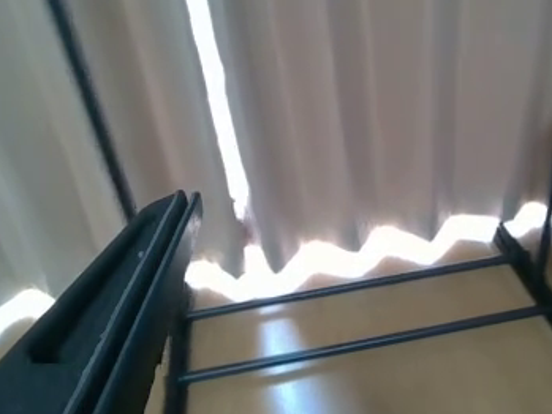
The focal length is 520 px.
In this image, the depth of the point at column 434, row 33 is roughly 911 mm.
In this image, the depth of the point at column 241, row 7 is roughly 877 mm.
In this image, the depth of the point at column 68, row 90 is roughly 935 mm.
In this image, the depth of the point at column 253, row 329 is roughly 1069 mm.
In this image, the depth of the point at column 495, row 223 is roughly 1173 mm.
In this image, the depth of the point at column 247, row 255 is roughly 1170 mm.
